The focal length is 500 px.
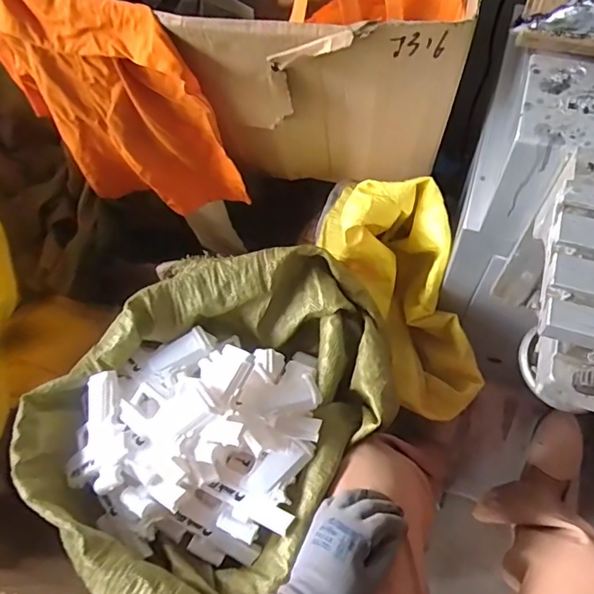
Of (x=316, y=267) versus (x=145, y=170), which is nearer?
(x=316, y=267)

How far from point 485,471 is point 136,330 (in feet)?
2.50

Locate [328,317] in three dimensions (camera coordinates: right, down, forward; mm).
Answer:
(44, 27, 691)

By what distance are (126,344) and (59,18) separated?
0.40 meters

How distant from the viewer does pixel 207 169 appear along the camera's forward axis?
824 millimetres

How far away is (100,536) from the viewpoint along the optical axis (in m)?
0.56

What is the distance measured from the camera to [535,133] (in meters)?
0.45

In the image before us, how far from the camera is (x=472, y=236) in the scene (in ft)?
2.04

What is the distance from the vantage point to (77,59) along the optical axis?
642mm

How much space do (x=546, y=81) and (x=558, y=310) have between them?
11.42 inches

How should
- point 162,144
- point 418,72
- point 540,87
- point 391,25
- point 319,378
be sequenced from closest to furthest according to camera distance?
point 540,87, point 391,25, point 418,72, point 319,378, point 162,144

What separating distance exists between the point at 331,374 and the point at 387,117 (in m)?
0.37

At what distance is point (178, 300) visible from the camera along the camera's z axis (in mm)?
677

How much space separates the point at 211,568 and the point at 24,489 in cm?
22.8

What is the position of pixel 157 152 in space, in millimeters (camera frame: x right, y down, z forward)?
(-214, -225, 768)

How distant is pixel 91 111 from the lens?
714 mm

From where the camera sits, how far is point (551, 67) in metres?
0.48

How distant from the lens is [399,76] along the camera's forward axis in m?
0.59

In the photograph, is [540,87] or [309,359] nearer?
[540,87]

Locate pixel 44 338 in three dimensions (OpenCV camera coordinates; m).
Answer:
(-0.420, 0.067, 0.868)

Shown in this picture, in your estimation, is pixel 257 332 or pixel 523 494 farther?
pixel 523 494

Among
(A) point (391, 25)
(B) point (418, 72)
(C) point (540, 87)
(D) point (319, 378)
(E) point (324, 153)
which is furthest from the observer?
(E) point (324, 153)

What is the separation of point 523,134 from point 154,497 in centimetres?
55.0
